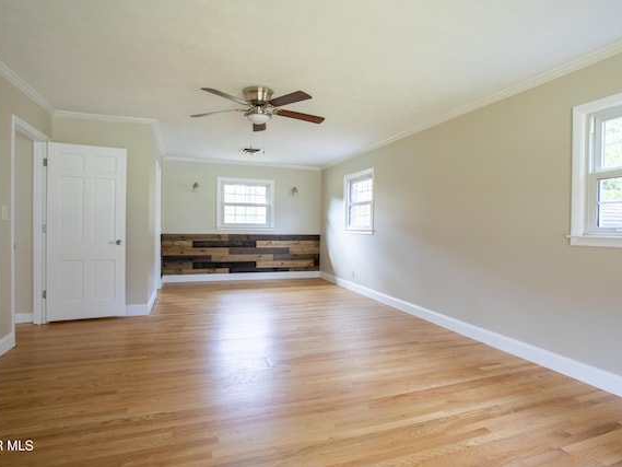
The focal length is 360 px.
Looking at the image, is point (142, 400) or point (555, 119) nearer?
point (142, 400)

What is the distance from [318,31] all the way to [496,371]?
2881mm

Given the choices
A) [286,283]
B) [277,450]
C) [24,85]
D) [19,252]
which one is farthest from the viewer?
[286,283]

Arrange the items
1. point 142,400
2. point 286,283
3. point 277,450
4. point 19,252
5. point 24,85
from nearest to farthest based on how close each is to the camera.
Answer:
point 277,450, point 142,400, point 24,85, point 19,252, point 286,283

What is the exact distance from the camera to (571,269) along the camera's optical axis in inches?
107

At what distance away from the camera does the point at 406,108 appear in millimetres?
3836

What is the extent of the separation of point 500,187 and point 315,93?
1992mm

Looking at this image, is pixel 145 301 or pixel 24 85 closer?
pixel 24 85

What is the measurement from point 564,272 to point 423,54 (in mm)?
2028

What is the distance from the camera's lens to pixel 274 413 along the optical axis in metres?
2.20

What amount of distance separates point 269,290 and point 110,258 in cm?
266

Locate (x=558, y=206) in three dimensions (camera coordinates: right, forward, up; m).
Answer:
(2.00, 2.80, 0.22)

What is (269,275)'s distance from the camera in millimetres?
7622

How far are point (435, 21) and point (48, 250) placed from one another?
14.5 feet

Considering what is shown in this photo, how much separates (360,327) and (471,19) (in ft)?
10.2

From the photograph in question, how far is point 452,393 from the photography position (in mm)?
2458

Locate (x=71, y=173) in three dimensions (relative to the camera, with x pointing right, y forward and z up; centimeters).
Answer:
(-269, 414, 68)

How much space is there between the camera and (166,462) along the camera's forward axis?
1752 mm

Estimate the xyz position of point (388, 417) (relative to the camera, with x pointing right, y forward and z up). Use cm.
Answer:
(47, 215, -112)

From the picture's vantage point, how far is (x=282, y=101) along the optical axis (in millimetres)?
3123

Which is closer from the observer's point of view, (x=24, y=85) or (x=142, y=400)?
(x=142, y=400)

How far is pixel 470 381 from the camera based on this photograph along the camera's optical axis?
2.65 m

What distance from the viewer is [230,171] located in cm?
744
